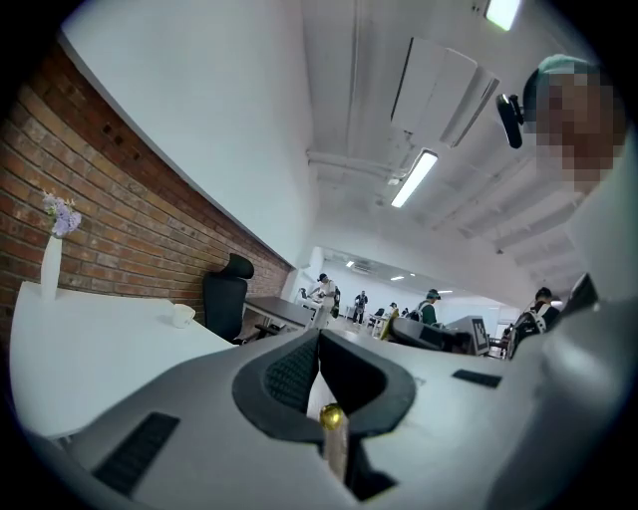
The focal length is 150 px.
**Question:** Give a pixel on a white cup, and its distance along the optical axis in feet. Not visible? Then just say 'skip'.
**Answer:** (x=182, y=315), 1.7 ft

